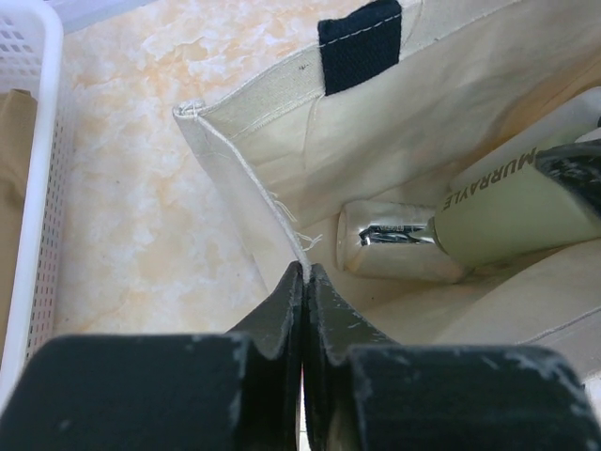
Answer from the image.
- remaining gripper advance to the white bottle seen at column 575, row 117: 13.5 centimeters
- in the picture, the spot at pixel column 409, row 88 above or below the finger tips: above
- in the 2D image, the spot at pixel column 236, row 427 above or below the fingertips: below
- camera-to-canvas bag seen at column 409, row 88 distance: 21.5 centimeters
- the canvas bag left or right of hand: right
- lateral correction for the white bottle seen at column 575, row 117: right
